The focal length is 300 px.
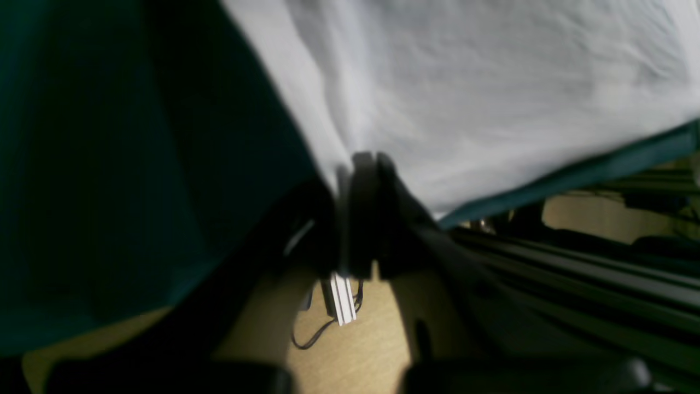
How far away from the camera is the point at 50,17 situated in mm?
90

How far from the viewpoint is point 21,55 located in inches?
3.45

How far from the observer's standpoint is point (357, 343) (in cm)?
104.2

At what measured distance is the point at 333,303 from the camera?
96.4cm

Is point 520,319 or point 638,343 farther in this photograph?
point 638,343

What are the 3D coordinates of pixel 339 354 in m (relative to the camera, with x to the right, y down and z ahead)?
(-0.055, 0.530, 1.016)

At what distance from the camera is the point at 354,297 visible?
3.340ft

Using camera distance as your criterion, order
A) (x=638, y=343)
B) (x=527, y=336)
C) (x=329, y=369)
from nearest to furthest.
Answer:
(x=527, y=336) < (x=638, y=343) < (x=329, y=369)

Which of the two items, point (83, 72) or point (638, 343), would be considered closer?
point (83, 72)

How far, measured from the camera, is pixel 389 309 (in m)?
1.085

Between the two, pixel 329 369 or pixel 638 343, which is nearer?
pixel 638 343

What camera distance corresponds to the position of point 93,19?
9.6cm

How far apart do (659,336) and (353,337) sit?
3.102ft

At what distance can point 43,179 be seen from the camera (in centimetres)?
9.6

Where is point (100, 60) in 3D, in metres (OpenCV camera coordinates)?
(-0.087, -0.048, 0.100)

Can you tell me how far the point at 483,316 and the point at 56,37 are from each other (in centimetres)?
14.4

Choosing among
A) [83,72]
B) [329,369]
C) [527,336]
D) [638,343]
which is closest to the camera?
[527,336]

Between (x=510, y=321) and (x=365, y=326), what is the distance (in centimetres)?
108.0

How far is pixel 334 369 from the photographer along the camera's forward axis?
1.010 metres

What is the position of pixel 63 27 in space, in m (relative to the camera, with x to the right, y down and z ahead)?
(-0.093, -0.055, 0.092)

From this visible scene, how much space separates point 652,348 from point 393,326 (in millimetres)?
974

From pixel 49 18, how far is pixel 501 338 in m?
0.150
